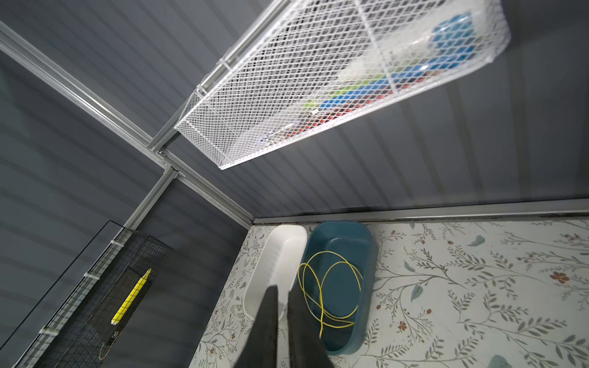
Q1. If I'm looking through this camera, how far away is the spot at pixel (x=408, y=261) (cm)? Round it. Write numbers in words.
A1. Forty-two centimetres.

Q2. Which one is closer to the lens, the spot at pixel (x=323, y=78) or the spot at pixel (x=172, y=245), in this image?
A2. The spot at pixel (x=323, y=78).

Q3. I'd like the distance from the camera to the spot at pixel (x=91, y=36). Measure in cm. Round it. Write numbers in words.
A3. Forty-three centimetres.

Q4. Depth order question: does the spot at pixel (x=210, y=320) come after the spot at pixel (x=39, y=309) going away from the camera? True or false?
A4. True.

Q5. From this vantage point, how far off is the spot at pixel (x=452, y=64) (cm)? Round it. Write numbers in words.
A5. Fifteen centimetres.

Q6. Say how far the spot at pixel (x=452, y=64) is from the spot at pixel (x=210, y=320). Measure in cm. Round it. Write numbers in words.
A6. Eighty-five centimetres.

